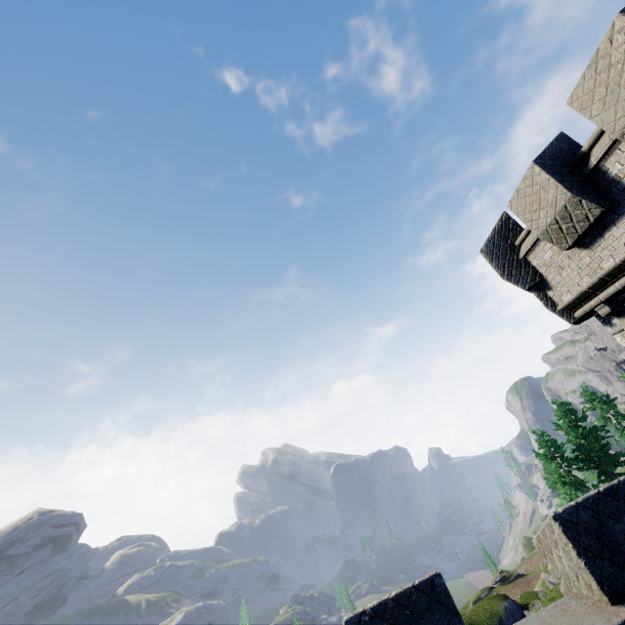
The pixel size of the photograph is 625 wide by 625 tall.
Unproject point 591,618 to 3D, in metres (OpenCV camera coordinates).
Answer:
(3.23, 3.55, 3.62)

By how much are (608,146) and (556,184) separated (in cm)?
95

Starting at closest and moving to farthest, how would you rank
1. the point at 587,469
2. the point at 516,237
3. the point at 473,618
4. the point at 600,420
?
the point at 516,237 → the point at 473,618 → the point at 587,469 → the point at 600,420

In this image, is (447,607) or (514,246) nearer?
(447,607)

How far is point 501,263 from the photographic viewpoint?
9.32 metres

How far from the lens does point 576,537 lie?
13.0 feet

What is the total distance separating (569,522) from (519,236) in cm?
749

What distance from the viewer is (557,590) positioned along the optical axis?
28516 mm

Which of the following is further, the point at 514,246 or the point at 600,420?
the point at 600,420

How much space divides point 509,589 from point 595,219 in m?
77.5

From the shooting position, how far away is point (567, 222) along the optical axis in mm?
6887

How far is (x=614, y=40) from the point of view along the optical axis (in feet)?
16.1

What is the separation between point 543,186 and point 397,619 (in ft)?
27.4

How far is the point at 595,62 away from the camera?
5.25 meters

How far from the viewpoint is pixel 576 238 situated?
6996 mm

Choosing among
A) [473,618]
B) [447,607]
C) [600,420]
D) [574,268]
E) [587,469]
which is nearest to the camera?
[447,607]

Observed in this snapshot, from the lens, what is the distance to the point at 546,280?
853 cm

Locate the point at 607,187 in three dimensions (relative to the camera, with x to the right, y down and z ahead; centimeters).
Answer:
(592, -249, 626)

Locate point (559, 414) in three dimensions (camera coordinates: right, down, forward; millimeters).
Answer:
(28998, 12001, 36750)

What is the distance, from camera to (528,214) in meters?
7.62

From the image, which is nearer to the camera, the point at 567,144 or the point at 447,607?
the point at 447,607

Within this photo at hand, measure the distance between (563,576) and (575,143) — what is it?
27.5 feet

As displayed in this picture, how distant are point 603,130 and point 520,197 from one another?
6.06 feet
